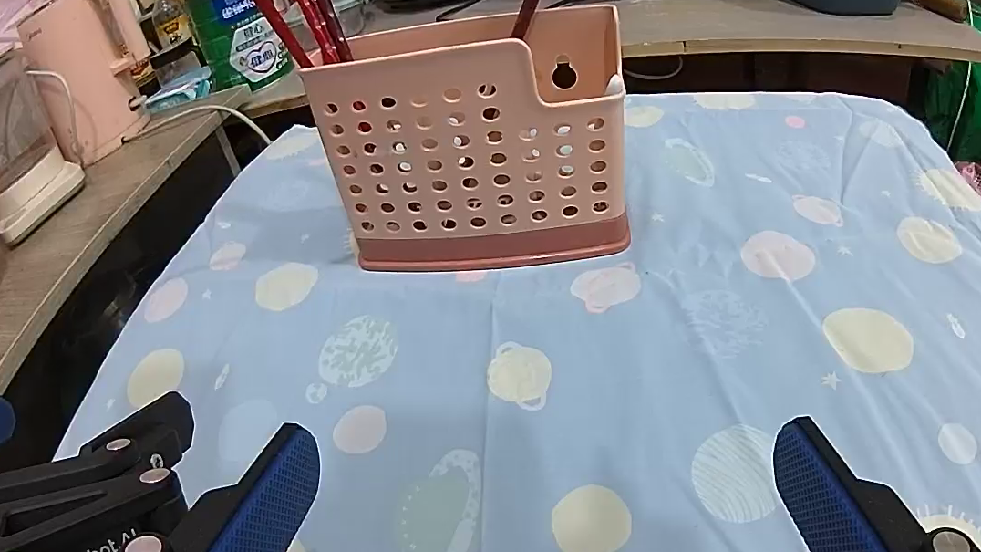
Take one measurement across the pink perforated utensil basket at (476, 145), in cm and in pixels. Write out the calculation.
Actual size ≈ 15.9 cm
Edge pixels: (456, 20), (483, 267)
Size in pixels = √((483 - 456)² + (267 - 20)²) = 248 px
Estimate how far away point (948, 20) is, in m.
0.643
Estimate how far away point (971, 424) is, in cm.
22.1
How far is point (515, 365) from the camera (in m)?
0.296
